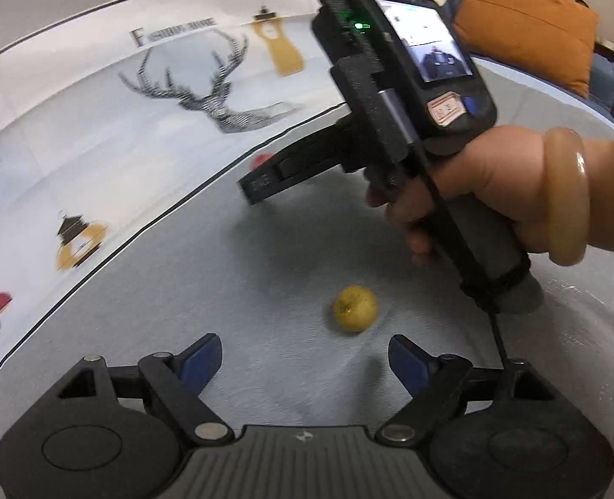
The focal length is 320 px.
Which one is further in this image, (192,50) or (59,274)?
(192,50)

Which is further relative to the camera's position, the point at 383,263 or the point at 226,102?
the point at 226,102

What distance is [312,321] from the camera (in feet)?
0.593

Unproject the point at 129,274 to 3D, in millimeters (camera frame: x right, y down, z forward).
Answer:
(-135, 18, 214)

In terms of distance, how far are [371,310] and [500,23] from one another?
108.0cm

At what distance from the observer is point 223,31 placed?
1.145 ft

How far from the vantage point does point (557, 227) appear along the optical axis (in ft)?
0.338

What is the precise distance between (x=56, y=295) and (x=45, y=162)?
5.92 inches

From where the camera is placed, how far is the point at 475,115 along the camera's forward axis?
0.395 ft

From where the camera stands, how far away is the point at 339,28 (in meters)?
0.103

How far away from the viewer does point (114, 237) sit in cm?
24.2

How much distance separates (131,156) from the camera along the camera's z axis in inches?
11.72

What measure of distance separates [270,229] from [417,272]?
11.1cm

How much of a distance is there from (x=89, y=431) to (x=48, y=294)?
0.233 meters

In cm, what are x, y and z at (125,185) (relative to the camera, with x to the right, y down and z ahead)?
(-18.5, -6.7, 28.1)

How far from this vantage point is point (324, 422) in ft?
0.455

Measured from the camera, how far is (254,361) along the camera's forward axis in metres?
0.165

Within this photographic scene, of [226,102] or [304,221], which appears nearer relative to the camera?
[304,221]

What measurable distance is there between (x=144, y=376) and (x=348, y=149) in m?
0.132

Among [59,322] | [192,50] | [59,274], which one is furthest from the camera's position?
[192,50]

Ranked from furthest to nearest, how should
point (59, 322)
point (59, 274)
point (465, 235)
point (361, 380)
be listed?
point (59, 274) → point (59, 322) → point (361, 380) → point (465, 235)

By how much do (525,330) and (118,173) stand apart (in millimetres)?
381

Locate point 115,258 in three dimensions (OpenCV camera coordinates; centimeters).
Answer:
(-15.8, 0.6, 22.7)
